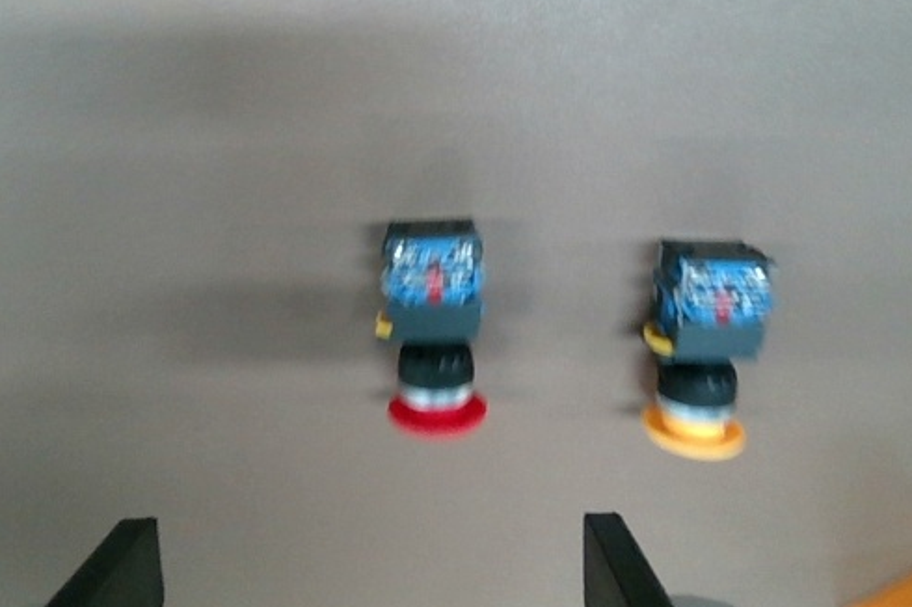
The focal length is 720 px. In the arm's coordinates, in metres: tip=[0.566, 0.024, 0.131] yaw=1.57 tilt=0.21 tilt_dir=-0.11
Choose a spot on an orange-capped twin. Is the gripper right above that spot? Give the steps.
Orange-capped twin: at (706, 349)
Where the gripper would land: (392, 342)
Offset right in the picture ≈ 0.114 m
Offset up in the picture ≈ -0.004 m
Picture right, in the arm's axes = (cos(yaw), sin(yaw)) = (cos(1.57), sin(1.57)) = (0.001, 1.000)
Picture up, in the arm's axes = (-sin(yaw), cos(yaw)) = (-1.000, 0.001)
Move = offset right × picture right + offset up × picture up = 0.114 × (0.001, 1.000) + (-0.004) × (-1.000, 0.001) = (0.004, 0.114) m
Goal = tip + move = (0.566, 0.024) + (0.004, 0.114) = (0.570, 0.138) m
Distance to move = √(0.004² + 0.114²) = 0.114 m
Lined up (within 0.02 m)? 0.114 ≥ 0.02, so no
